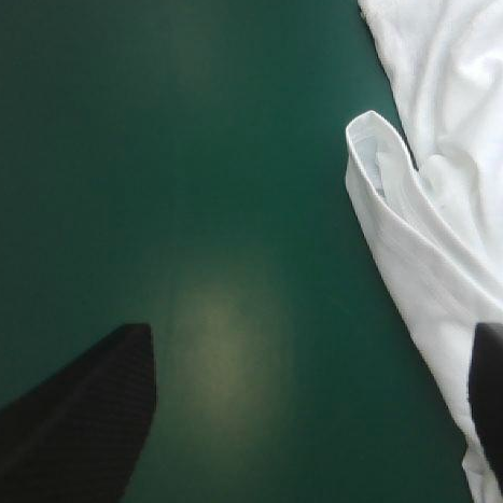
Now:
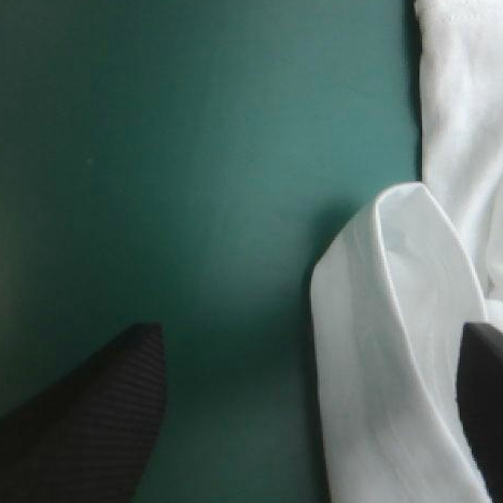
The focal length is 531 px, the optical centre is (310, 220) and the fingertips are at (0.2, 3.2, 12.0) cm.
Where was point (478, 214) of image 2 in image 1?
[426, 113]
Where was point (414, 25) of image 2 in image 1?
[365, 25]
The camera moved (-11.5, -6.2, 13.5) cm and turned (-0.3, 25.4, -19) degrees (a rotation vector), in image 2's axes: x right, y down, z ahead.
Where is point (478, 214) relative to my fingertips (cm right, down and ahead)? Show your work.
Match in image 1: (426, 113)
Lens distortion: small
Without the rotation = (426, 113) rotated by (0.3, -25.4, 19) degrees = (220, 115)
Parallax in x = 220 − 478 = -258 px
Pixels from centre = 220 − 310 = -90 px
Depth = (focal length × move right − pixels from centre × move ahead) ÷ parallax = (531 × (-11.5) − (-90) × 13.5) ÷ (-258) = (-6106.5 − (-1215)) ÷ (-258) = -4891.5 ÷ (-258) = 19.0 cm
Right of the camera = (x − centre x) × depth ÷ focal length = (478 − 310) × 19.0 ÷ 531 = 6.0 cm
Down from the camera = (y − centre y) × depth ÷ focal length = (214 − 220) × 19.0 ÷ 531 = -0.2 cm
From the fingertips = (right, down, depth) − fingertips = (6.0, -0.2, 19.0) − (0.2, 3.2, 12.0) = (5.8, -3.4, 7.0) cm
Between the fingers? no
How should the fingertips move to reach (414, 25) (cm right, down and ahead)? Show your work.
Match in image 1: (365, 25)
Lens distortion: small
Without the rotation = (365, 25) rotated by (0.3, -25.4, 19) degrees = (192, 6)
Parallax in x = 192 − 414 = -222 px
Pixels from centre = 192 − 310 = -118 px
Depth = (focal length × move right − pixels from centre × move ahead) ÷ parallax = (531 × (-11.5) − (-118) × 13.5) ÷ (-222) = (-6106.5 − (-1593)) ÷ (-222) = -4513.5 ÷ (-222) = 20.3 cm
Right of the camera = (x − centre x) × depth ÷ focal length = (414 − 310) × 20.3 ÷ 531 = 4.0 cm
Down from the camera = (y − centre y) × depth ÷ focal length = (25 − 220) × 20.3 ÷ 531 = -7.5 cm
From the fingertips = (right, down, depth) − fingertips = (4.0, -7.5, 20.3) − (0.2, 3.2, 12.0) = (3.8, -10.7, 8.3) cm
Between the fingers? no
